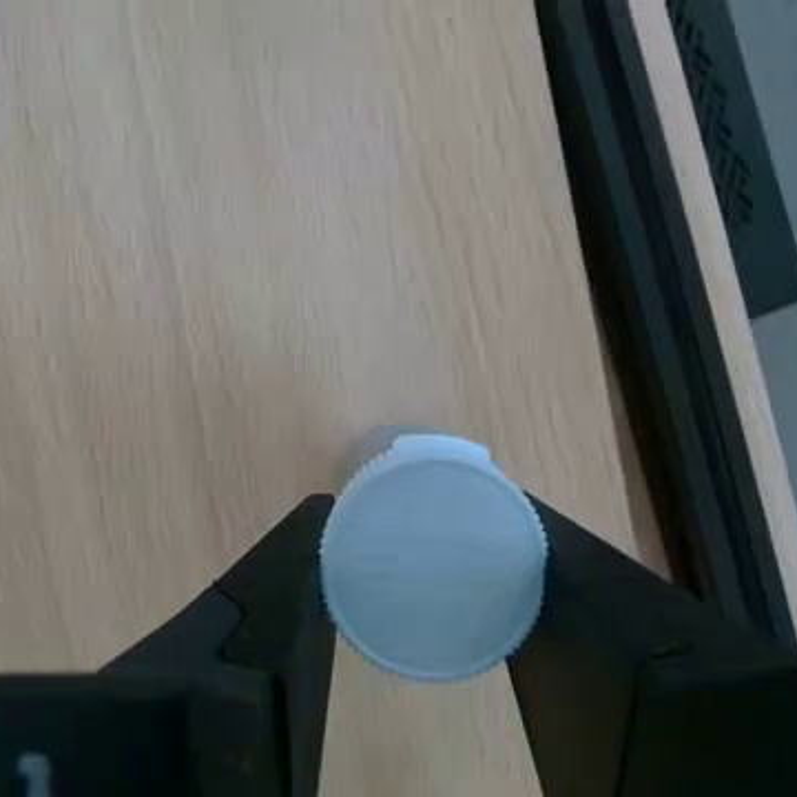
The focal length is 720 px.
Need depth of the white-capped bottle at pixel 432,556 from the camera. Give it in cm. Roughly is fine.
8 cm.

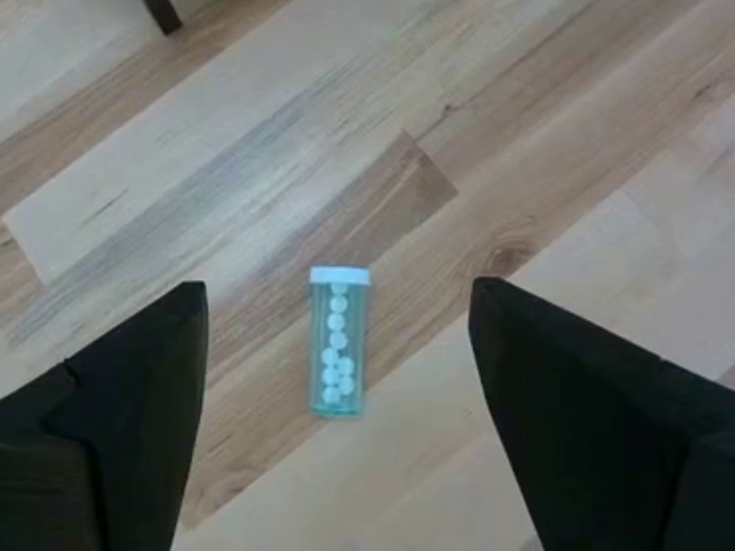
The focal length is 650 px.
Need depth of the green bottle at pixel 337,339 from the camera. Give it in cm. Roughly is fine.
28 cm.

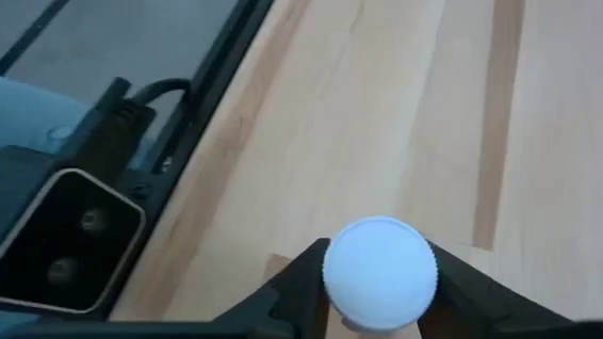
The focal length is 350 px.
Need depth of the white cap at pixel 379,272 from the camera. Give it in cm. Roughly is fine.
8 cm.

